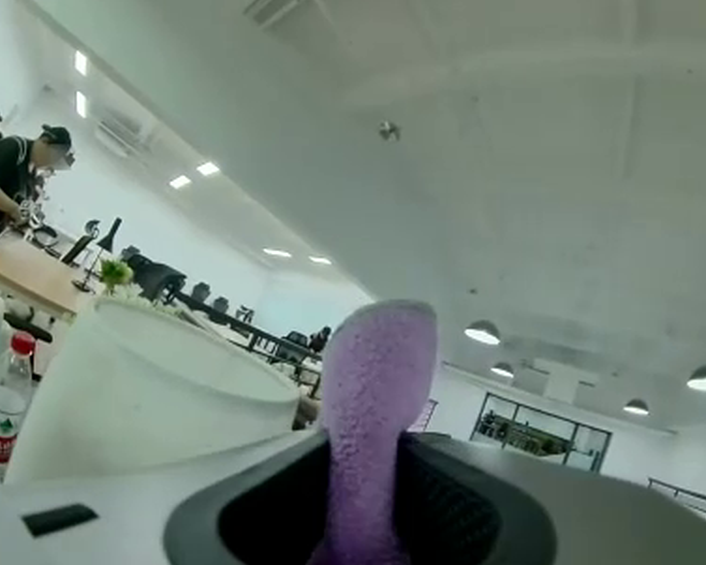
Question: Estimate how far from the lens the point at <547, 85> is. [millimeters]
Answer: Close to 1688 millimeters.

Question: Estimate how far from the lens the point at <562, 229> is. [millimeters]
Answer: Close to 2766 millimeters.

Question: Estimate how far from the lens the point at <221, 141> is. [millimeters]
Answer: Close to 2239 millimeters.

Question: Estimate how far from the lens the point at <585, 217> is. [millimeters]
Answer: Close to 2474 millimeters.

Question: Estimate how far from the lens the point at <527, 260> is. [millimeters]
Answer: Close to 3467 millimeters.

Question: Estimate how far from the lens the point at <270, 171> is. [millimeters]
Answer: Close to 2636 millimeters.

